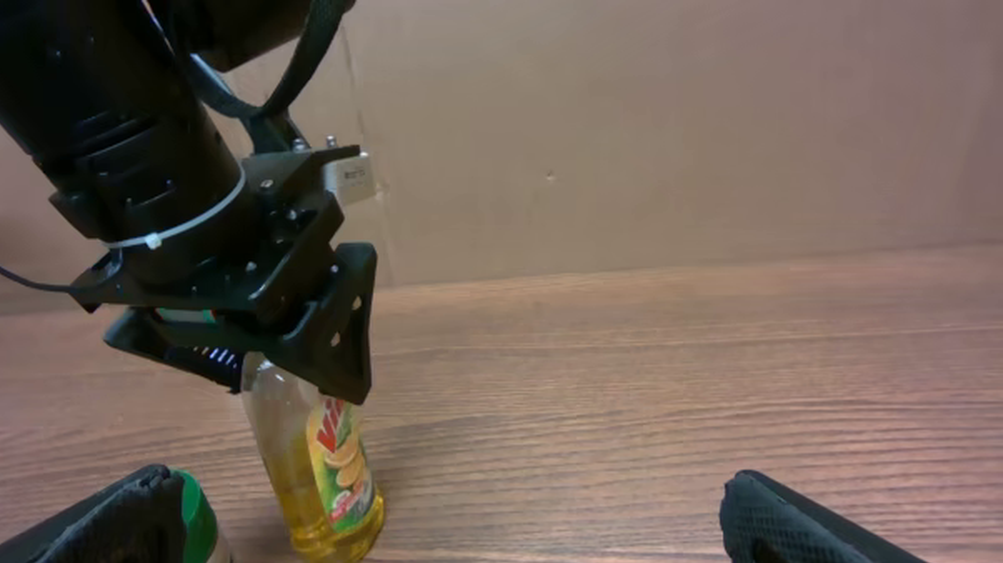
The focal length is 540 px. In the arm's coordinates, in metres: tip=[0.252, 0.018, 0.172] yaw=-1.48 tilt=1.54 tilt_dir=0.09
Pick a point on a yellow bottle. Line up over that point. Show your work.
Yellow bottle: at (305, 423)
Going straight down, the gripper lands: below the image
Error right in the image ≈ -0.091 m
Error up in the image ≈ 0.142 m
Image right, in the arm's axes = (cos(yaw), sin(yaw)) = (cos(-1.48), sin(-1.48)) = (0.091, -0.996)
Image up, in the arm's axes = (-sin(yaw), cos(yaw)) = (0.996, 0.091)
Move = error right · image right + error up · image up = -0.091 · (0.091, -0.996) + 0.142 · (0.996, 0.091) = (0.133, 0.104) m
New position = tip + move = (0.252, 0.018) + (0.133, 0.104) = (0.385, 0.122) m
Length of the move = √(0.133² + 0.104²) = 0.169 m
Lined up to begin with (within 0.02 m)? 0.169 ≥ 0.02, so no
